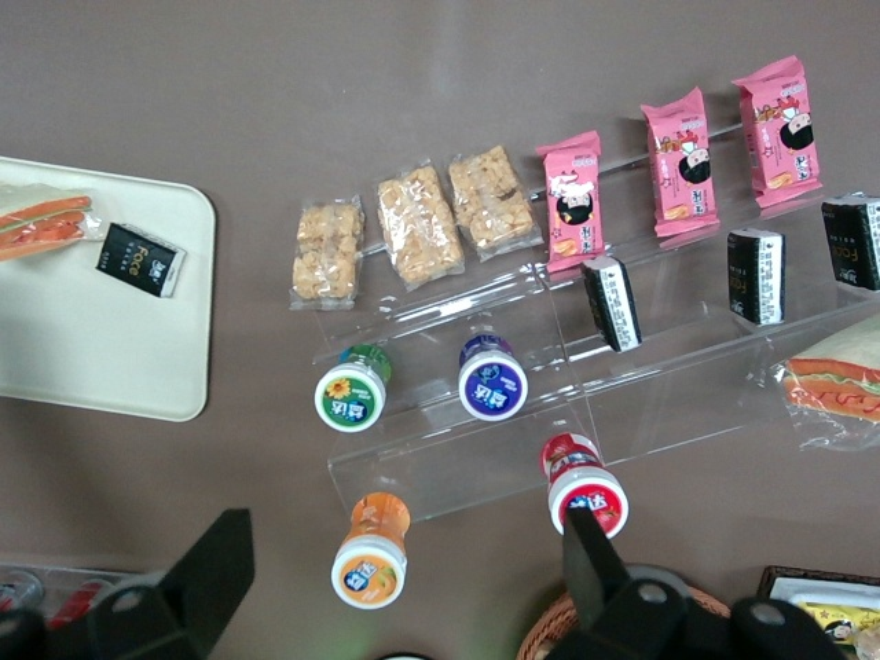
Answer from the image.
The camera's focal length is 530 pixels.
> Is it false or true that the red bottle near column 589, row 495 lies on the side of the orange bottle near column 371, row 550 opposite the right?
false
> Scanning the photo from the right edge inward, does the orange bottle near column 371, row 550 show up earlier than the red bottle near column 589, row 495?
no
